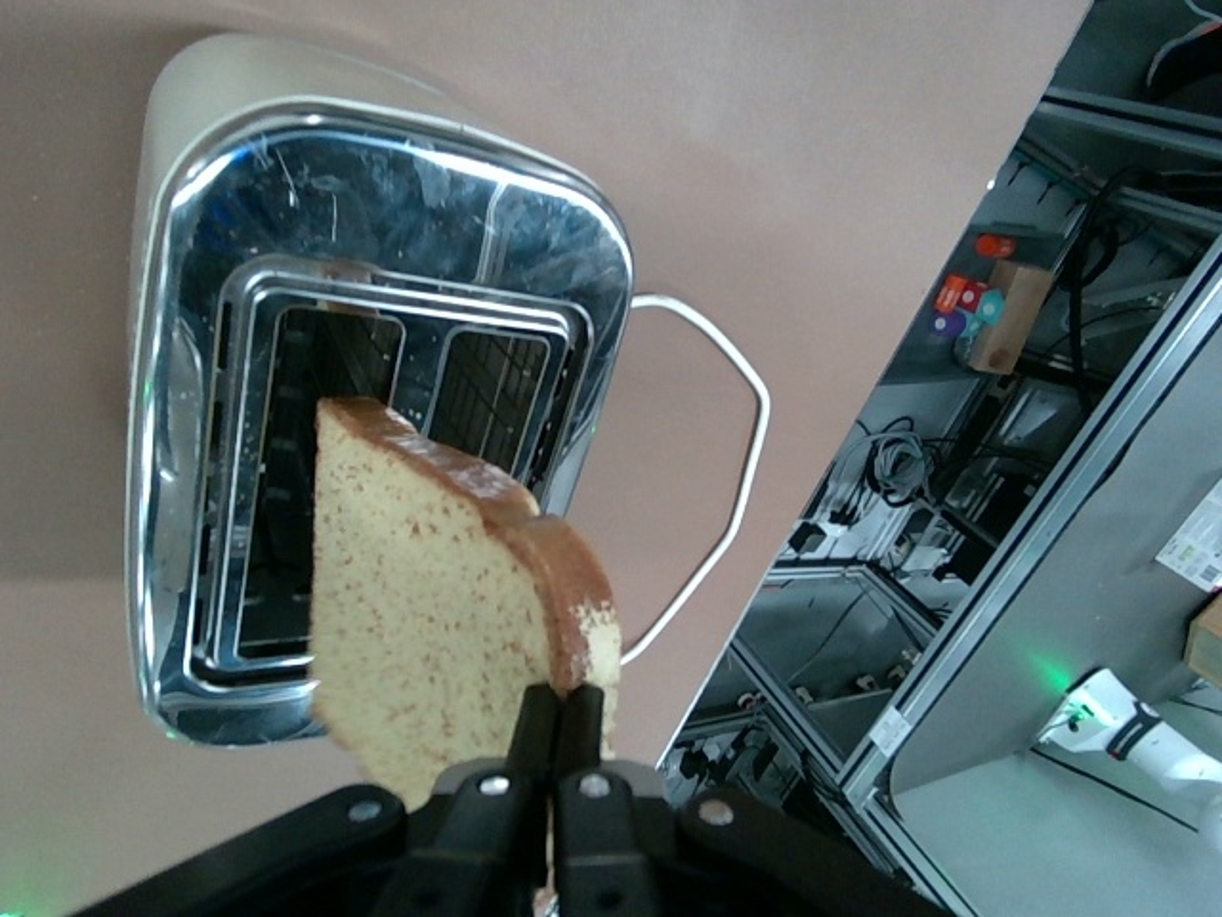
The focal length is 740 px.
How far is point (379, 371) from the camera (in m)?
0.247
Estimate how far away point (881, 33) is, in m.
0.496
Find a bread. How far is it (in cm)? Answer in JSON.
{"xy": [455, 600], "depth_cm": 18.3}
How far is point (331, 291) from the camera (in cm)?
22.0
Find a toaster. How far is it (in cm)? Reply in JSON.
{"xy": [346, 239], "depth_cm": 21.5}
